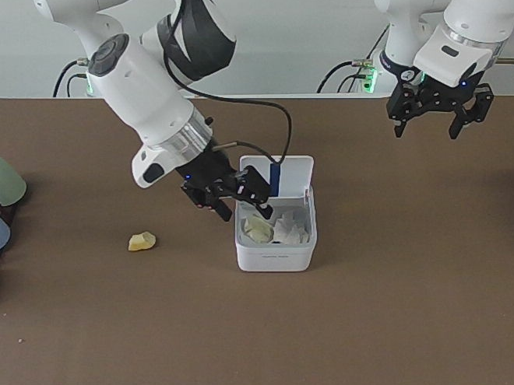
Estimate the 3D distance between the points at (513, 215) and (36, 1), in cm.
116.7
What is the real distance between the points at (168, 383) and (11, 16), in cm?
151.2
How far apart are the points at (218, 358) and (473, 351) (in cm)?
46.3
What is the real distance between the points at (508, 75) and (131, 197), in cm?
175.8
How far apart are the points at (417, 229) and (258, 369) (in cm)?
44.6
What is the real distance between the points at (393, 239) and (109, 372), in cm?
60.9
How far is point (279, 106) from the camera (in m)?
1.236
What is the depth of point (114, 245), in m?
0.986
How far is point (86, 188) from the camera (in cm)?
106.7
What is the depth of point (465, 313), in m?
0.911
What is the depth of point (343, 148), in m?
1.151
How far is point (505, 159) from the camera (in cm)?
113.5
